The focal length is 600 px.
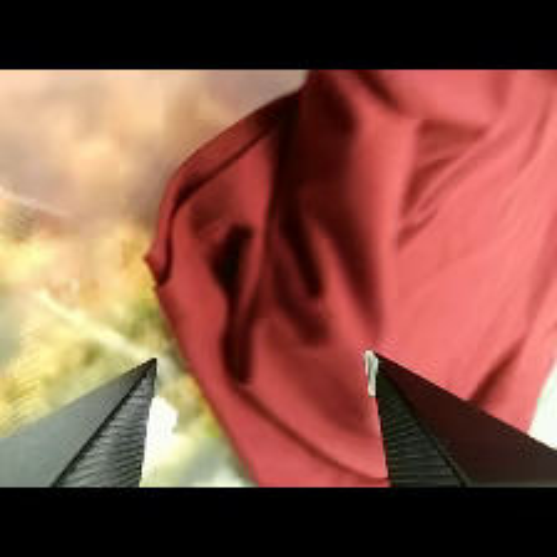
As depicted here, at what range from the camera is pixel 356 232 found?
0.284 metres

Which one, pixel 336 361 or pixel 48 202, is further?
pixel 336 361

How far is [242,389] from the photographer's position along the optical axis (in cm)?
27.2

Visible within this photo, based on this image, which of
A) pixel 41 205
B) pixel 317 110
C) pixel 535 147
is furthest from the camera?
pixel 535 147

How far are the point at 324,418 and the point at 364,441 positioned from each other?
1.53 inches

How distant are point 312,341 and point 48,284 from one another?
13.7 centimetres

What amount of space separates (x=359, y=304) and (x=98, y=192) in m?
0.153

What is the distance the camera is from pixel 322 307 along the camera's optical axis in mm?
284

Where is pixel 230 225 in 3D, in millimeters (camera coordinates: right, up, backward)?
(-12, 25, -240)

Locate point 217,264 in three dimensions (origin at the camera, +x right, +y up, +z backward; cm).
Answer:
(-1.7, 1.0, -24.5)

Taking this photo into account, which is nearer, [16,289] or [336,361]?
[16,289]

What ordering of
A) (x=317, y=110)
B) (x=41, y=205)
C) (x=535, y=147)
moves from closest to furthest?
(x=41, y=205) < (x=317, y=110) < (x=535, y=147)

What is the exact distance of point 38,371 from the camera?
0.200 meters

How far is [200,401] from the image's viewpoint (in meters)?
0.260

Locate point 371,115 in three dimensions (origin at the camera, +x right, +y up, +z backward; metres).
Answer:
(0.050, 0.078, -0.268)

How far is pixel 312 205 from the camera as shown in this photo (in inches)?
10.48

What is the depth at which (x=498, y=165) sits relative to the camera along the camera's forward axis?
1.255 ft

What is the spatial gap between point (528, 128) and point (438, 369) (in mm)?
173

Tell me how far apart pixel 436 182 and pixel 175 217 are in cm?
17.8

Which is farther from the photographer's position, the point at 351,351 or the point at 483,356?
the point at 483,356

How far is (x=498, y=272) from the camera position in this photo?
0.429m

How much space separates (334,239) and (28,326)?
0.472 ft

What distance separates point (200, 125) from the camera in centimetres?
21.5
